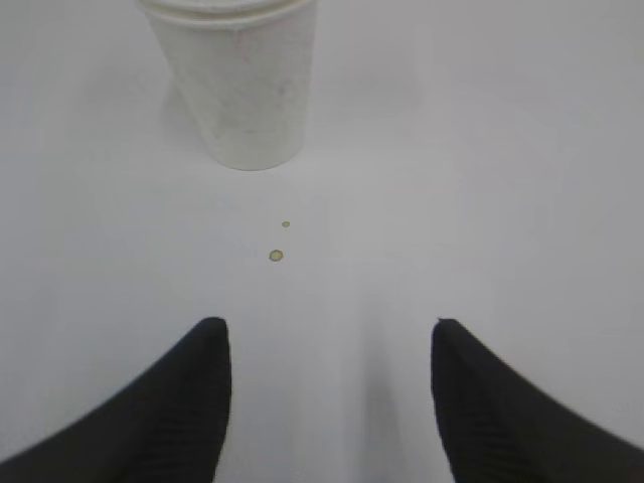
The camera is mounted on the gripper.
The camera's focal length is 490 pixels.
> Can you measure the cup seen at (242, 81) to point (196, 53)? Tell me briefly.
Estimated: 0.020 meters.
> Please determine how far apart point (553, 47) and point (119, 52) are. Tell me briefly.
About 0.267 meters, straight-line.
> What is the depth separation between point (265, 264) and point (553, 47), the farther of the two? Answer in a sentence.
Depth difference is 0.088 meters.
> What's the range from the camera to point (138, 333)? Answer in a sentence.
That's 0.194 meters.
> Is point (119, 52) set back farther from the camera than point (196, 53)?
yes
